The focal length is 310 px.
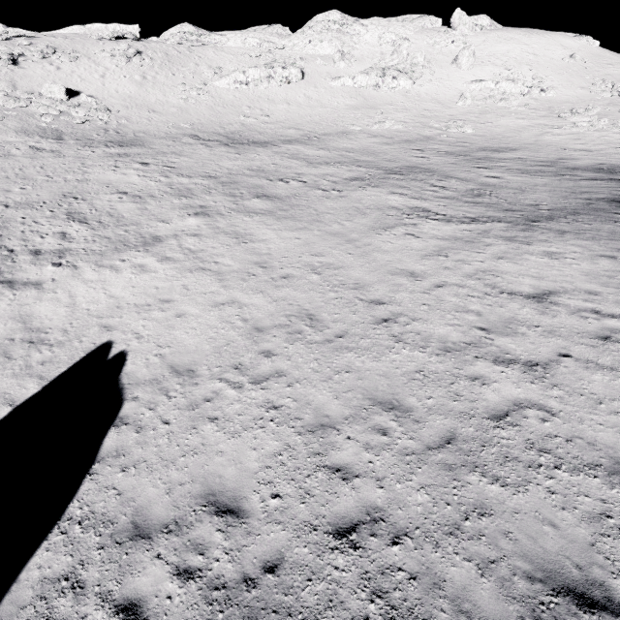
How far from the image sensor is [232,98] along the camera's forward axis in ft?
130

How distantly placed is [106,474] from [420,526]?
21.9ft

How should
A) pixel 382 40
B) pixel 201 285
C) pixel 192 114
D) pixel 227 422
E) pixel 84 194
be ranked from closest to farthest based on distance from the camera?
pixel 227 422 → pixel 201 285 → pixel 84 194 → pixel 192 114 → pixel 382 40

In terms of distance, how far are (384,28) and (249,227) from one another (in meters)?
58.0

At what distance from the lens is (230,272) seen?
13.1 m

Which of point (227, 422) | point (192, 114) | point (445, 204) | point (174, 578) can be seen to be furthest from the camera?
point (192, 114)

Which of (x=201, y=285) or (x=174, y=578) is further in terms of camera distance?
(x=201, y=285)

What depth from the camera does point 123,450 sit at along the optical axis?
7.32 metres

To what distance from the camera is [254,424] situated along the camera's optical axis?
755 cm

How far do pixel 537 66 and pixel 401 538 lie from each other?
203 feet

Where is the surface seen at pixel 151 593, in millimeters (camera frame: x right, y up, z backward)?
(-2676, -4788, -5238)

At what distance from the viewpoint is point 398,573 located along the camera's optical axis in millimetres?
5023

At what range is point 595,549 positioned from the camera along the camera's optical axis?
4902 mm

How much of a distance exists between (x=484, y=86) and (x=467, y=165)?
27.0 metres

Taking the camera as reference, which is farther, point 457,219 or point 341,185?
point 341,185

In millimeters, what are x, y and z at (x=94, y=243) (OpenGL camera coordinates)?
(-10316, 3176, -14836)

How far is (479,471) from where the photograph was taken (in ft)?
20.1

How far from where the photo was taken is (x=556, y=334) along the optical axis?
28.4ft

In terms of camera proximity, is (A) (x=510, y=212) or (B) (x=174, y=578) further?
(A) (x=510, y=212)

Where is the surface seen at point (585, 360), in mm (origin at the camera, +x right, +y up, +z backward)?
(6935, -1280, -7801)

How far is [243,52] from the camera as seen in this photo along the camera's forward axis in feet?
155

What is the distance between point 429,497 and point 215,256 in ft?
39.5

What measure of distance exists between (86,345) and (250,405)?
6350 mm
